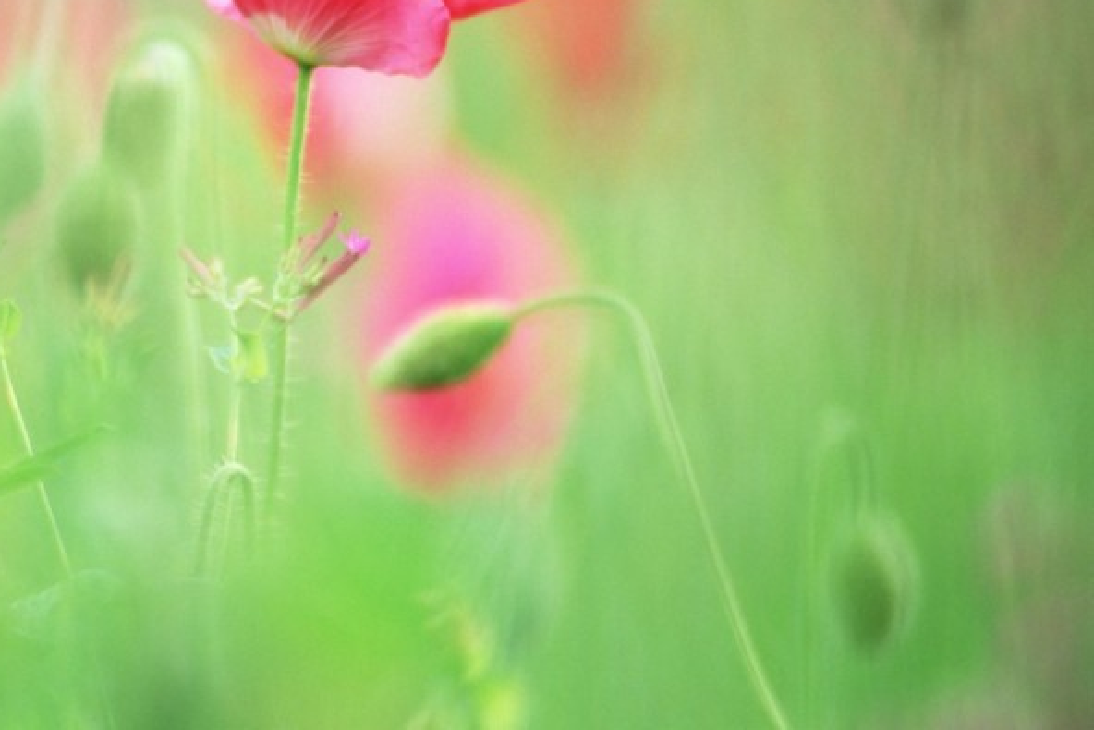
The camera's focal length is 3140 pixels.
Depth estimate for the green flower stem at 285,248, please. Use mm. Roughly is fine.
454

